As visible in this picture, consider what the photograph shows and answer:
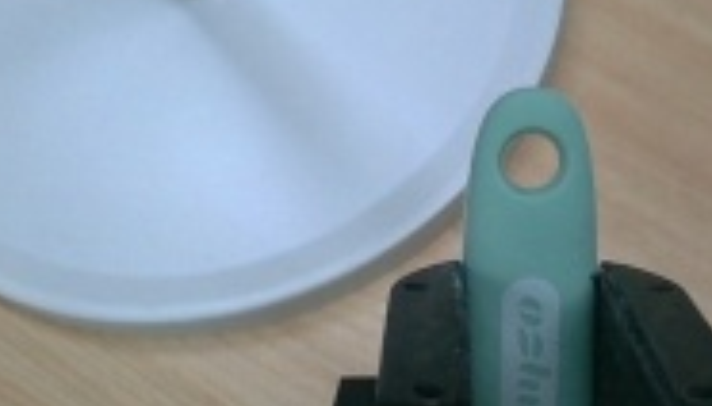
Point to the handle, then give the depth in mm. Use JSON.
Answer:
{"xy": [530, 204], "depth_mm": 91}

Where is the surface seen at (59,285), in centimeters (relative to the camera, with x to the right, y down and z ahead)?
(-7.4, 2.1, 21.9)

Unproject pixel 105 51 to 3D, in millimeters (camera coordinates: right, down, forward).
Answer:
(-68, -41, 245)

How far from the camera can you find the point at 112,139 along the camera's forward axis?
0.234 metres

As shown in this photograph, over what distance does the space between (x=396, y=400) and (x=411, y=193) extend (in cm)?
13.8

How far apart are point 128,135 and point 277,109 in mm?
41

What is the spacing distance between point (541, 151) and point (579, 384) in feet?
0.091

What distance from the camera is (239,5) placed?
0.798 ft

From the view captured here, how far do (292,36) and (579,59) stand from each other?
0.259ft

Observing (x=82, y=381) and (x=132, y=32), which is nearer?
(x=82, y=381)

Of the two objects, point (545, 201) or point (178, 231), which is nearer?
point (545, 201)

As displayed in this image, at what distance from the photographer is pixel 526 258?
0.302ft

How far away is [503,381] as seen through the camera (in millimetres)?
95

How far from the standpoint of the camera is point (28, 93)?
244mm

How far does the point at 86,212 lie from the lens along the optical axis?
0.226 metres

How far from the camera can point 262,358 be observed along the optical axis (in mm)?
212

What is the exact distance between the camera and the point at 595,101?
222 mm

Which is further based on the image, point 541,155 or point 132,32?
point 132,32
